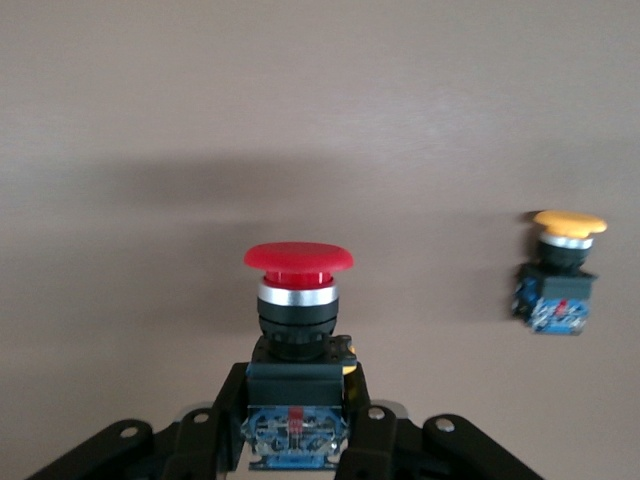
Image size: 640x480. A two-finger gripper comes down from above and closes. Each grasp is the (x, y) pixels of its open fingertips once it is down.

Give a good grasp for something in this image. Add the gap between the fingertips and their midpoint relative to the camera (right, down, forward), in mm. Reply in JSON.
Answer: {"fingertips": [[508, 266], [591, 270]], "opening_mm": 58, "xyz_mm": [157, 19, 264]}

